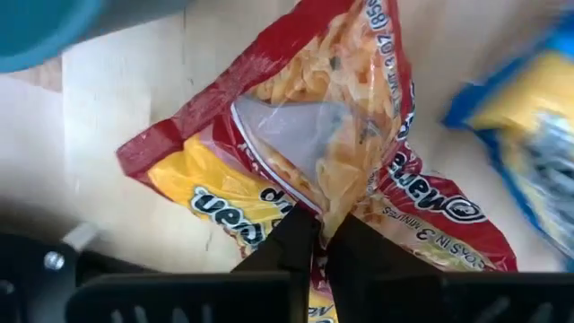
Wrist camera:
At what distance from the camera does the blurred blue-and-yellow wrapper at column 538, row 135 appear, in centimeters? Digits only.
10.3

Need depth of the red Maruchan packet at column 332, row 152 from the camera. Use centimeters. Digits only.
9.0

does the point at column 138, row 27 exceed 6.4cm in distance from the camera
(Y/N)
Y

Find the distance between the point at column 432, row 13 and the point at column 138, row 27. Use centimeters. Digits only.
13.5

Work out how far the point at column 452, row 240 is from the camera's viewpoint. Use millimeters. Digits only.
108

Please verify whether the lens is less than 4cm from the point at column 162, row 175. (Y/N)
N

